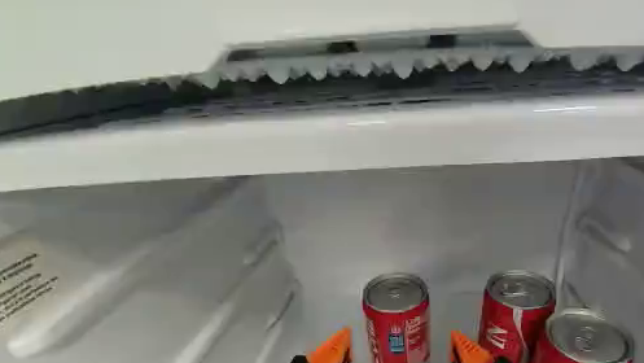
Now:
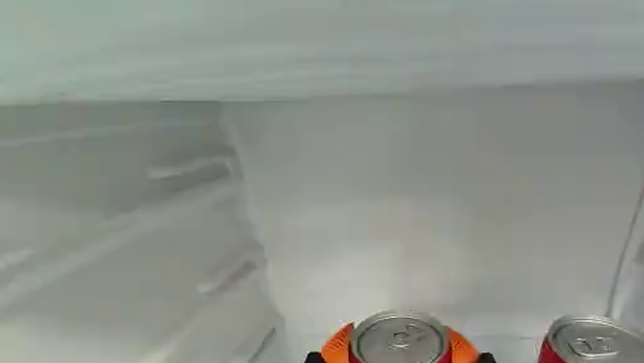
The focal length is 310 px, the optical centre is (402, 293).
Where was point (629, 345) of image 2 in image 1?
[535, 286]
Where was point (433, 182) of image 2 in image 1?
[414, 171]
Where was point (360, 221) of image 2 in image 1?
[358, 204]
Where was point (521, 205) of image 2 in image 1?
[483, 188]
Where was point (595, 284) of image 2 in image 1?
[544, 248]
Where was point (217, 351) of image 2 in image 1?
[257, 308]
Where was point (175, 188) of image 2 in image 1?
[223, 188]
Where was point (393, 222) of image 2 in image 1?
[384, 204]
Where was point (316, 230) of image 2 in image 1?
[323, 212]
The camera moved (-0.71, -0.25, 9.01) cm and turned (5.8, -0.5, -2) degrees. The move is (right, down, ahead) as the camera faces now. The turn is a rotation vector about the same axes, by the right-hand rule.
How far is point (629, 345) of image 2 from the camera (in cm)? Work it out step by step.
Match in image 1: (535, 286)
Lens distortion: small
Corrected for the turn = (535, 286) rotated by (-5.8, 0.5, 2) degrees = (538, 322)
Disparity in x = 538 - 629 = -91 px
Pixels from centre = 538 - 402 = 136 px
Depth = (focal length · move right - pixels from centre · move ahead) / disparity = (310 · (-0.71) - 136 · 9.01) / (-91) = (-220.1 - 1225.36) / (-91) = -1445.46 / (-91) = 15.9 cm
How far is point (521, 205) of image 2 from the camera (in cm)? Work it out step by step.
Match in image 1: (483, 188)
Lens distortion: small
Corrected for the turn = (483, 188) rotated by (-5.8, 0.5, 2) degrees = (487, 225)
Disparity in x = 487 - 521 = -34 px
Pixels from centre = 487 - 402 = 85 px
Depth = (focal length · move right - pixels from centre · move ahead) / disparity = (310 · (-0.71) - 85 · 9.01) / (-34) = (-220.1 - 765.85) / (-34) = -985.95 / (-34) = 29.0 cm
